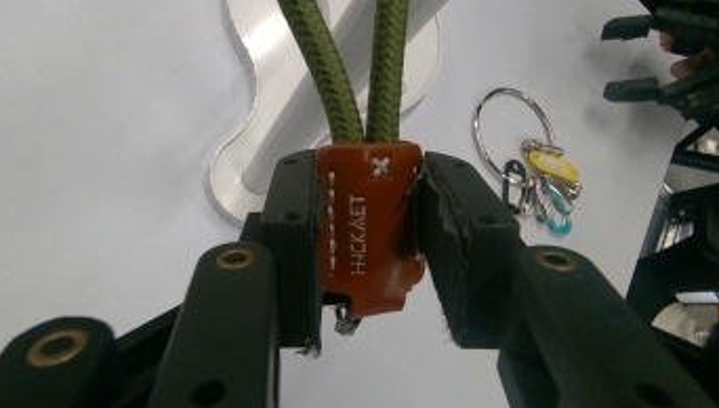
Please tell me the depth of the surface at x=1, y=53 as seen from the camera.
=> 9.3 inches
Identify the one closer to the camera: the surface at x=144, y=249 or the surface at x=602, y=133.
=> the surface at x=144, y=249
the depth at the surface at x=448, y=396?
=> 12.2 inches
